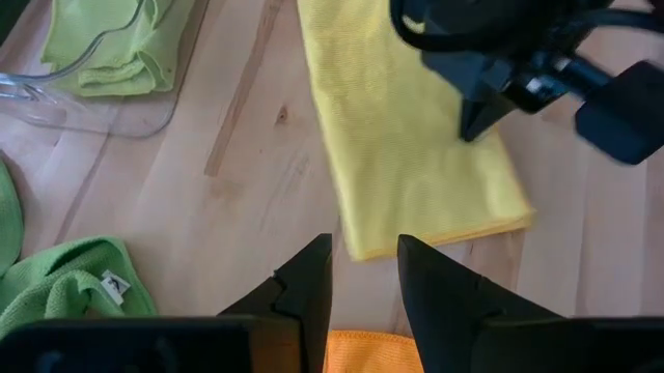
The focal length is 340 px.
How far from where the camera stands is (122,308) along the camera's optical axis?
23.3 cm

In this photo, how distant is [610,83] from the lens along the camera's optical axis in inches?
6.73

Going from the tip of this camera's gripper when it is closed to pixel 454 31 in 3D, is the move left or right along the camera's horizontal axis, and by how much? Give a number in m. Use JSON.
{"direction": "right", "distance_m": 0.045}

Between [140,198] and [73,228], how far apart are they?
0.057 metres

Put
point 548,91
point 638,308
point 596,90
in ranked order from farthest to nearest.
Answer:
point 638,308, point 548,91, point 596,90

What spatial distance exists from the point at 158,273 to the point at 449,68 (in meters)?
0.248

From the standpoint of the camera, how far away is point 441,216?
26.5cm

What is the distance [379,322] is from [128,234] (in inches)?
8.16

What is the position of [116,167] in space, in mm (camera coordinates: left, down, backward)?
(183, -19, -279)

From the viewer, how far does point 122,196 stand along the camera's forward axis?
0.894ft

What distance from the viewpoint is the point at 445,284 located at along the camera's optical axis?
0.232ft

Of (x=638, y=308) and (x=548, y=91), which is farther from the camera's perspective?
(x=638, y=308)

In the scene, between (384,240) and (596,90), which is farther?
(384,240)

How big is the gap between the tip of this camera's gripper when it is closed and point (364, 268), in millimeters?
153

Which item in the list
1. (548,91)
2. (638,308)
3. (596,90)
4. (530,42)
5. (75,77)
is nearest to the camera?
(530,42)

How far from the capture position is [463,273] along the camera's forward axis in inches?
3.01

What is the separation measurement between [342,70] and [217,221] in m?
0.168

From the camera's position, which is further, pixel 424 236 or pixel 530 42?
pixel 424 236

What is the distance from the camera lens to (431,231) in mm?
262

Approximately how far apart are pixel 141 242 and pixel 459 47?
0.852ft

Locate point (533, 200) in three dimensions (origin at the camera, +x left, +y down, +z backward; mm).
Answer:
(-159, 9, -268)

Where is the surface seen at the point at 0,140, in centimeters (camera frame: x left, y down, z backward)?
(28.7, -4.3, -28.6)

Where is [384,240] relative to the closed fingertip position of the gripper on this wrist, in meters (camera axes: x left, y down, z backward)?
(-0.028, 0.021, -0.151)

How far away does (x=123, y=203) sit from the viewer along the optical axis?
0.271m

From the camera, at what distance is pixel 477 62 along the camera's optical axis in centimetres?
16.0

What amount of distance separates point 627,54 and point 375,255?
291 mm

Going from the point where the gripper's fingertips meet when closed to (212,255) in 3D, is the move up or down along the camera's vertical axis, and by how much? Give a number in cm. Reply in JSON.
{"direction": "down", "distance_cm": 3.2}
